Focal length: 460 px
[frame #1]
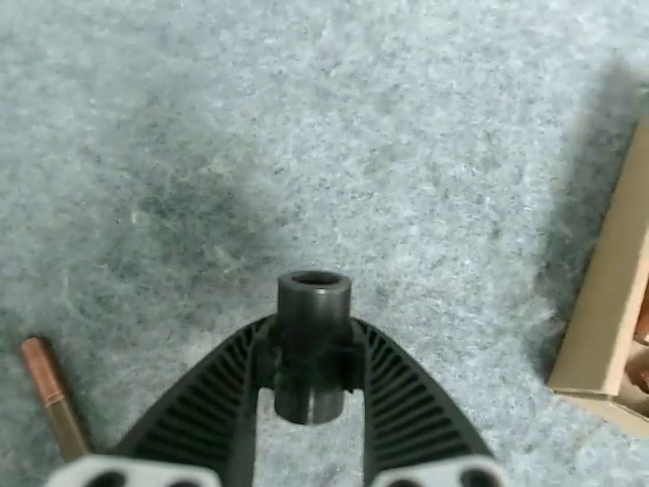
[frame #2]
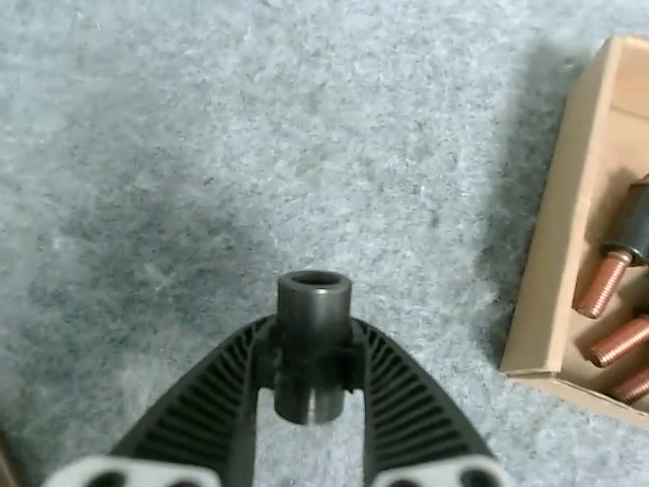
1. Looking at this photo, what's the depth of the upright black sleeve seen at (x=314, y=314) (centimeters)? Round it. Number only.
11
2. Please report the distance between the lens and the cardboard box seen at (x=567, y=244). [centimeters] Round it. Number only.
17
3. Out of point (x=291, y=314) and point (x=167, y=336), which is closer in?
point (x=291, y=314)
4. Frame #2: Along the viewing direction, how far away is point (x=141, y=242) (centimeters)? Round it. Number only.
20
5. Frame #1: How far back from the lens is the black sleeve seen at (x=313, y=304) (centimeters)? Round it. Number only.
11
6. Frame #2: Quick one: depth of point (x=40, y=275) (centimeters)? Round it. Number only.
19
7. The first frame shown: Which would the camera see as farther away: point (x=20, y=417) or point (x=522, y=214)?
point (x=522, y=214)
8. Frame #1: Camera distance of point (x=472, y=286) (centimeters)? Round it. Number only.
20
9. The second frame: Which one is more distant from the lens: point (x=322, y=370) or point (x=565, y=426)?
point (x=565, y=426)
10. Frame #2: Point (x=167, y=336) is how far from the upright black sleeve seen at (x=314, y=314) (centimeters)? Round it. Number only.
10
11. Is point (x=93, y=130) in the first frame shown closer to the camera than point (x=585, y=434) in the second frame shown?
Nope
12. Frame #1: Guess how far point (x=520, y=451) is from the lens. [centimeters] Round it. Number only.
19
